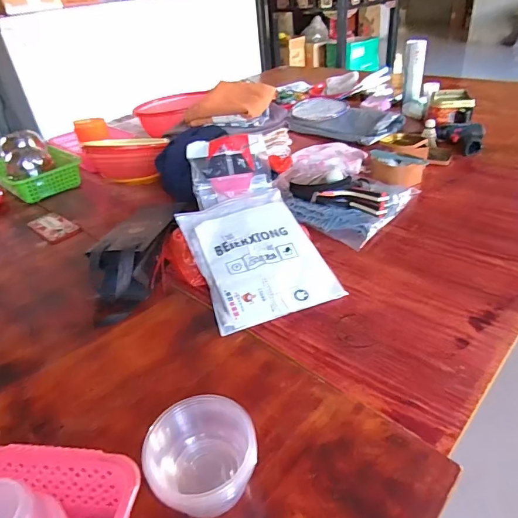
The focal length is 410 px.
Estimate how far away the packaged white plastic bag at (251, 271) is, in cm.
78.8
